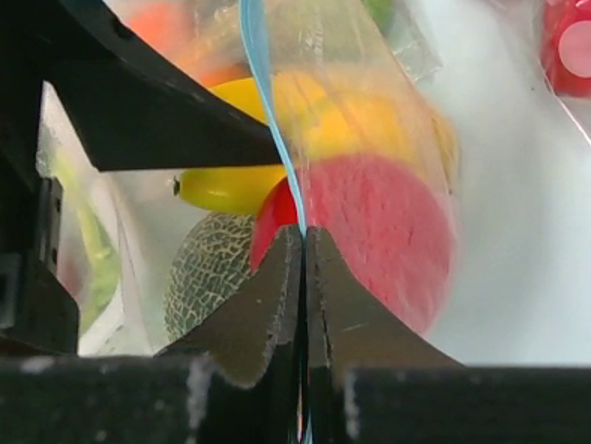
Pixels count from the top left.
depth at point (x=536, y=195):
31.5 cm.
point (x=42, y=14) farther than point (x=300, y=290) by:
4.4 cm.
range to point (x=194, y=270):
26.5 cm.
point (x=315, y=276) depth from viewpoint:
11.8 cm.
range to point (x=530, y=320):
28.5 cm.
point (x=137, y=324) distance from viewpoint:
30.5 cm.
